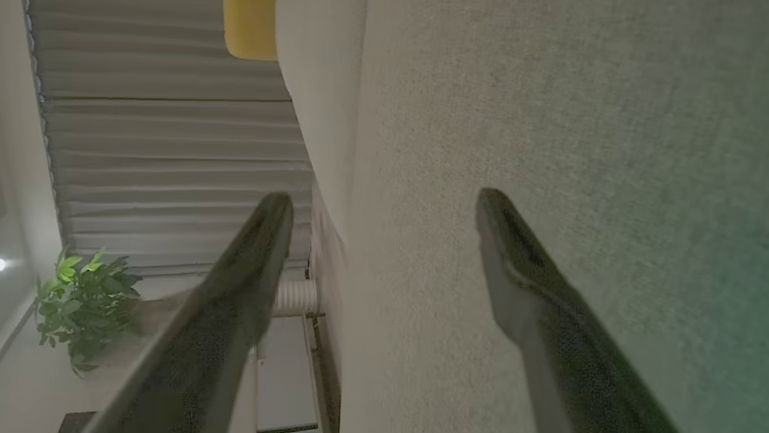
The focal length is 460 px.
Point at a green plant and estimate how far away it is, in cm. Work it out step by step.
Position in the image: (88, 298)
Endpoints: (49, 344), (124, 257)
Size in pixels = sqrt((124 - 49)^2 + (344 - 257)^2) = 115 px
True size: about 73.5 cm
Distance from the camera = focal length * true size / size in pixels = 460 * 73.5 / 115 = 294.0 cm
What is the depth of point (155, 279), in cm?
394.6
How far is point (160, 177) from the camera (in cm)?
377.3
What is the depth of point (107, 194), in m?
3.723
